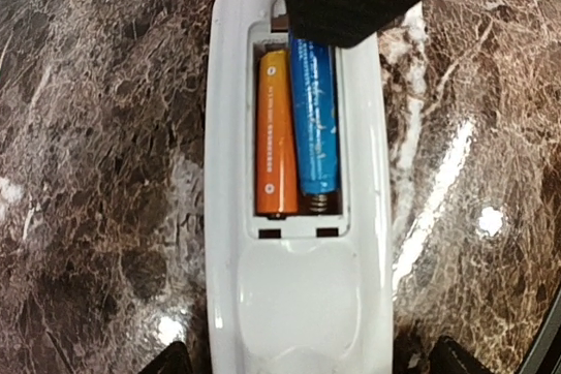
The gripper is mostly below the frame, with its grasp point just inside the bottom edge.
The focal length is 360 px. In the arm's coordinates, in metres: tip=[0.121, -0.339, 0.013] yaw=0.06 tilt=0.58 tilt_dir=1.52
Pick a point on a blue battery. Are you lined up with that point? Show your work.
Blue battery: pixel (315, 120)
Going straight down, the gripper lands at: (312, 360)
Error right in the image: about 0.001 m
Error up in the image: about 0.065 m
Image right, in the arm's axes = (cos(yaw), sin(yaw)) = (cos(0.06), sin(0.06)) = (0.998, 0.060)
Image up, in the arm's axes = (-sin(yaw), cos(yaw)) = (-0.060, 0.998)
Move = error right * image right + error up * image up = 0.001 * (0.998, 0.060) + 0.065 * (-0.060, 0.998) = (-0.003, 0.065) m
Target = tip + move = (0.121, -0.339) + (-0.003, 0.065) = (0.118, -0.274) m
Distance to move = sqrt((-0.003)^2 + 0.065^2) = 0.065 m
Lined up (within 0.02 m)? 0.065 >= 0.02, so no
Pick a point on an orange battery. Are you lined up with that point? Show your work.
Orange battery: pixel (275, 135)
Going straight down, the gripper lands at: (312, 360)
Error right in the image: about -0.009 m
Error up in the image: about 0.062 m
Image right, in the arm's axes = (cos(yaw), sin(yaw)) = (cos(0.06), sin(0.06)) = (0.998, 0.060)
Image up, in the arm's axes = (-sin(yaw), cos(yaw)) = (-0.060, 0.998)
Move = error right * image right + error up * image up = -0.009 * (0.998, 0.060) + 0.062 * (-0.060, 0.998) = (-0.013, 0.061) m
Target = tip + move = (0.121, -0.339) + (-0.013, 0.061) = (0.108, -0.278) m
Distance to move = sqrt((-0.013)^2 + 0.061^2) = 0.062 m
Lined up (within 0.02 m)? 0.062 >= 0.02, so no
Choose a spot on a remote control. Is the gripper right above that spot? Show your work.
Remote control: pixel (292, 316)
Going straight down, the gripper lands at: (312, 360)
Error right in the image: about -0.006 m
Error up in the image: about 0.017 m
Image right, in the arm's axes = (cos(yaw), sin(yaw)) = (cos(0.06), sin(0.06)) = (0.998, 0.060)
Image up, in the arm's axes = (-sin(yaw), cos(yaw)) = (-0.060, 0.998)
Move = error right * image right + error up * image up = -0.006 * (0.998, 0.060) + 0.017 * (-0.060, 0.998) = (-0.007, 0.017) m
Target = tip + move = (0.121, -0.339) + (-0.007, 0.017) = (0.114, -0.322) m
Distance to move = sqrt((-0.007)^2 + 0.017^2) = 0.018 m
Lined up (within 0.02 m)? 0.018 < 0.02, so yes
